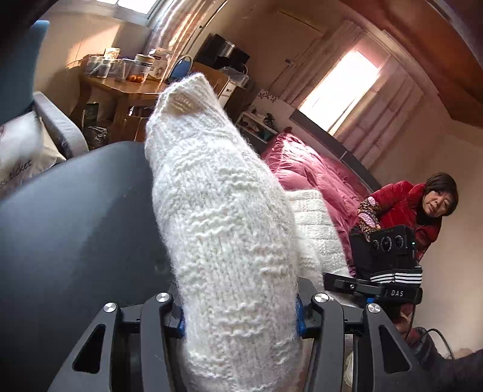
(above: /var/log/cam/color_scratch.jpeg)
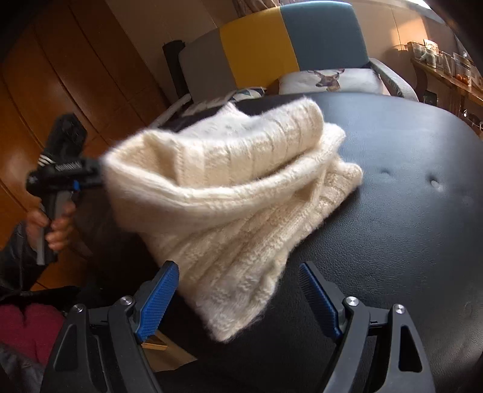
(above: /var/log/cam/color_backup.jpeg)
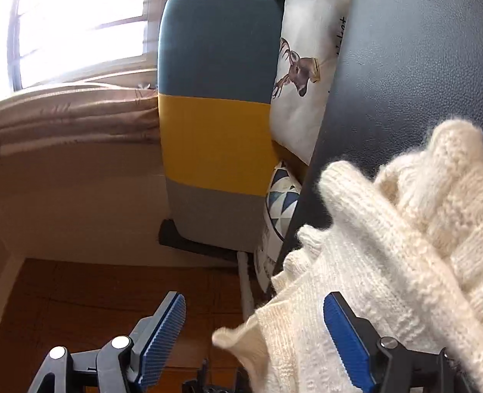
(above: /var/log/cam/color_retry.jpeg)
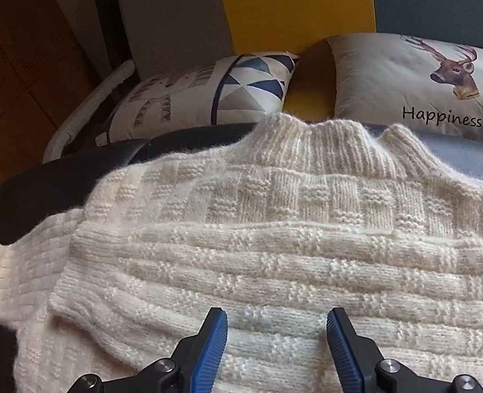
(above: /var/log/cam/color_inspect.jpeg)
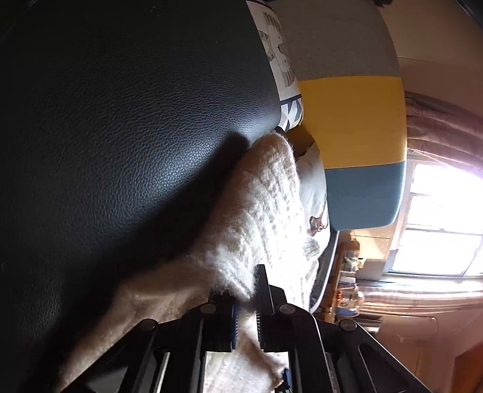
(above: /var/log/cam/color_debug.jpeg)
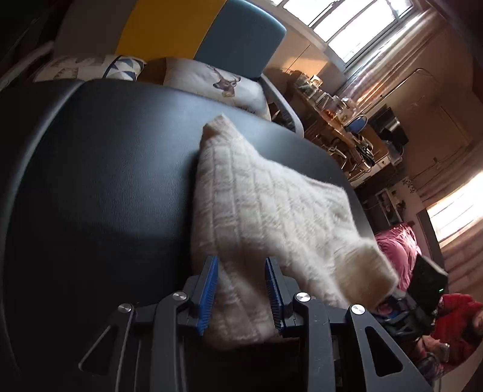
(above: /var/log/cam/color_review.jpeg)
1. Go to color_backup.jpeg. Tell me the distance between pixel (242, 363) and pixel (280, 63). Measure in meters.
1.13 metres
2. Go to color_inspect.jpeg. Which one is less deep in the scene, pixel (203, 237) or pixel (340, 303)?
Pixel (340, 303)
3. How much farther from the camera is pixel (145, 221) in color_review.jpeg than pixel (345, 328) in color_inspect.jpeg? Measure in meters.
0.10 metres
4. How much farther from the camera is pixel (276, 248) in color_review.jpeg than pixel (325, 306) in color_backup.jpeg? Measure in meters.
0.07 metres
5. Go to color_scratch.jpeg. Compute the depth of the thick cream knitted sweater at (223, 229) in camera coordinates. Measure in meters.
0.08 metres
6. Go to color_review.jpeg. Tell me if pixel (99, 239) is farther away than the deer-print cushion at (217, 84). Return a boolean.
False
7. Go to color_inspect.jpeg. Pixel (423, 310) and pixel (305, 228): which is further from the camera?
Pixel (305, 228)
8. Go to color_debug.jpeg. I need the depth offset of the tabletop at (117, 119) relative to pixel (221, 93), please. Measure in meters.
-0.07 metres
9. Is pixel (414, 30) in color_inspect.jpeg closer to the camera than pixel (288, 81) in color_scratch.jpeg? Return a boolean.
True
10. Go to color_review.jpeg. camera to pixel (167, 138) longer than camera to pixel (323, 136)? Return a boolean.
False
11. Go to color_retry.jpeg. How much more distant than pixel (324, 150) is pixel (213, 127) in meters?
0.58 metres
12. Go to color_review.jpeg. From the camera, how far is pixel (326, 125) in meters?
0.96 metres
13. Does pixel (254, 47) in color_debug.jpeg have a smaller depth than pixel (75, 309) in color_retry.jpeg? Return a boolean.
True
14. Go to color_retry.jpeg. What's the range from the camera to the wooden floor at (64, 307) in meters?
1.23 metres
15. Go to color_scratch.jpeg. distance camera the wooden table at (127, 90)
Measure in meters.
0.59 metres
